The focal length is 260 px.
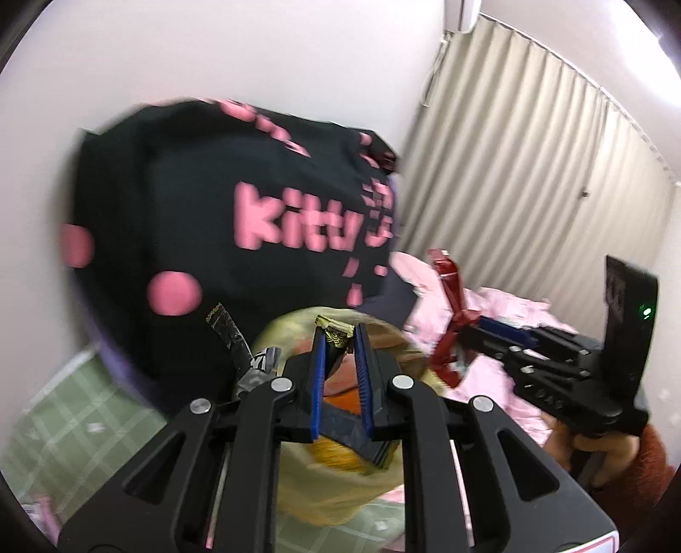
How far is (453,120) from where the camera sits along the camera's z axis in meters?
1.530

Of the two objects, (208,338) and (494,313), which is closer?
(208,338)

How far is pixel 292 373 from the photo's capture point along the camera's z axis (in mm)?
89

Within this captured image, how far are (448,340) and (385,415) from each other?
0.146 m

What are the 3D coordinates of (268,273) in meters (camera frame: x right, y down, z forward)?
(-0.071, 0.001, 0.261)

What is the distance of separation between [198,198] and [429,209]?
1.875 m

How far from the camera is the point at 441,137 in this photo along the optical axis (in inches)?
63.57

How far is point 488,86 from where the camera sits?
1.295 m

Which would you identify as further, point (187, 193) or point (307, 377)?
point (187, 193)

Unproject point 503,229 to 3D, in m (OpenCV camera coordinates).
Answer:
(1.238, -0.321, 1.659)

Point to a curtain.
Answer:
[532, 170]

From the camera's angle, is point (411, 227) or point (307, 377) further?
point (411, 227)

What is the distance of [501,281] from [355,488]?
2048 mm

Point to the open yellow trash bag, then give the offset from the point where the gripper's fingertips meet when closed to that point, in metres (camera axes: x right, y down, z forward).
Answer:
[341,481], offset (0.003, 0.146, 0.043)

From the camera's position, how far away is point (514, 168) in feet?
4.837

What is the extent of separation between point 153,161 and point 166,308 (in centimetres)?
11.0

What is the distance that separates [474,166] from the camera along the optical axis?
62.82 inches

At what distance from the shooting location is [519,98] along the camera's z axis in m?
1.232

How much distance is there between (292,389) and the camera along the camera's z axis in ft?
0.252
